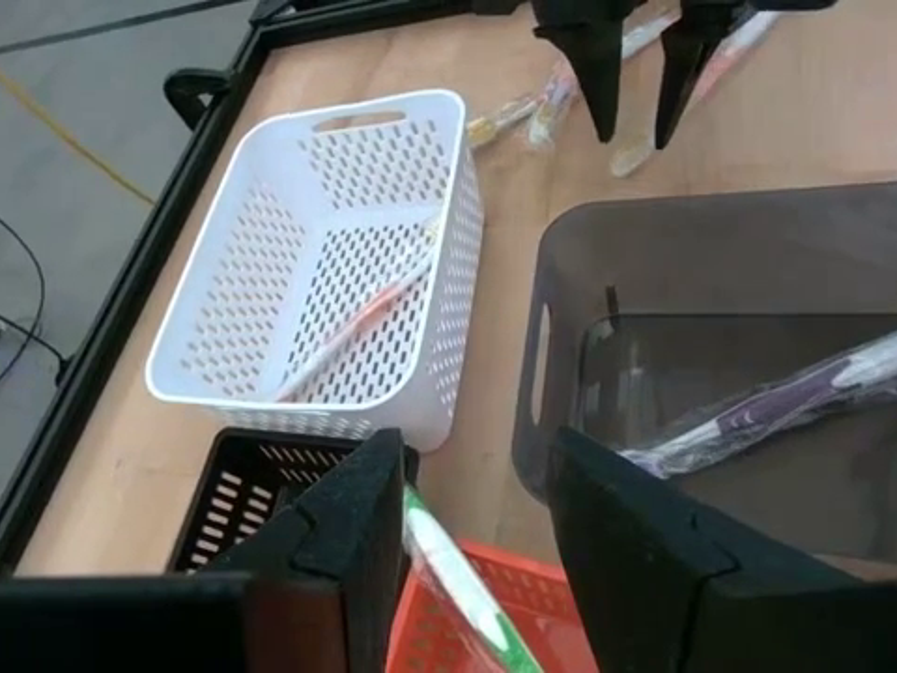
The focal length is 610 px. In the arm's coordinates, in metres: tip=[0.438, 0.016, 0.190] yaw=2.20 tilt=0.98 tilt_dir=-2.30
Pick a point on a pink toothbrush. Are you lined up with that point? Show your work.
Pink toothbrush: pixel (355, 326)
Where the gripper would land if lowered straight down: (571, 623)
Offset right in the image ~ -0.103 m
Offset up in the image ~ 0.169 m
Image right, in the arm's axes = (cos(yaw), sin(yaw)) = (cos(2.20), sin(2.20)) = (-0.589, 0.808)
Image up, in the arm's axes = (-sin(yaw), cos(yaw)) = (-0.808, -0.589)
Move = offset right * image right + offset up * image up = -0.103 * (-0.589, 0.808) + 0.169 * (-0.808, -0.589) = (-0.076, -0.183) m
Goal = tip + move = (0.438, 0.016) + (-0.076, -0.183) = (0.362, -0.167) m
Length of the move = sqrt((-0.076)**2 + (-0.183)**2) = 0.198 m
Lined up (within 0.02 m)? 0.198 >= 0.02, so no
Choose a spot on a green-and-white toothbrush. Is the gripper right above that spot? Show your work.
Green-and-white toothbrush: pixel (451, 565)
Where the gripper would land if lowered straight down: (571, 623)
Offset right in the image ~ -0.038 m
Offset up in the image ~ 0.014 m
Image right, in the arm's axes = (cos(yaw), sin(yaw)) = (cos(2.20), sin(2.20)) = (-0.589, 0.808)
Image up, in the arm's axes = (-sin(yaw), cos(yaw)) = (-0.808, -0.589)
Move = offset right * image right + offset up * image up = -0.038 * (-0.589, 0.808) + 0.014 * (-0.808, -0.589) = (0.011, -0.039) m
Goal = tip + move = (0.438, 0.016) + (0.011, -0.039) = (0.449, -0.023) m
Length of the move = sqrt(0.011**2 + (-0.039)**2) = 0.041 m
Lined up (within 0.02 m)? 0.041 >= 0.02, so no
